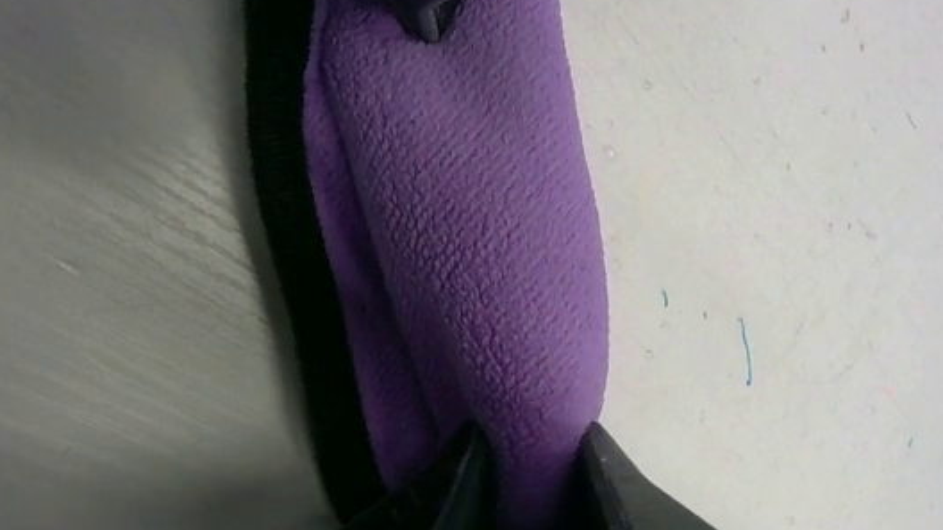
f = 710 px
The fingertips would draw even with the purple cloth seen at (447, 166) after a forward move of 2 cm.
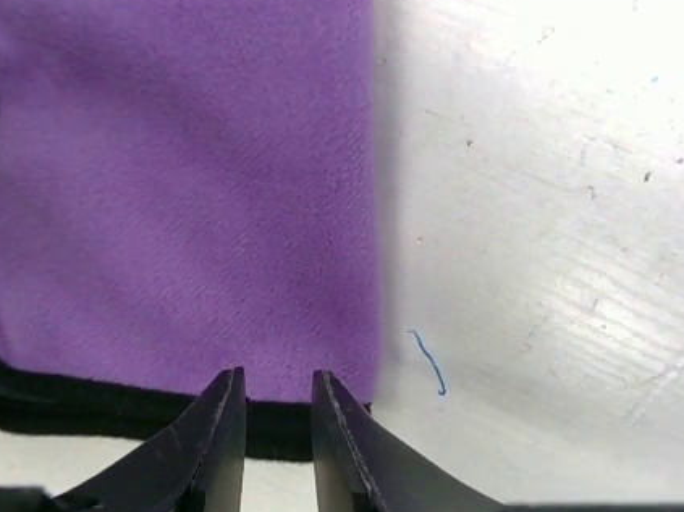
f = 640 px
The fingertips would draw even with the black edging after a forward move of 3 cm.
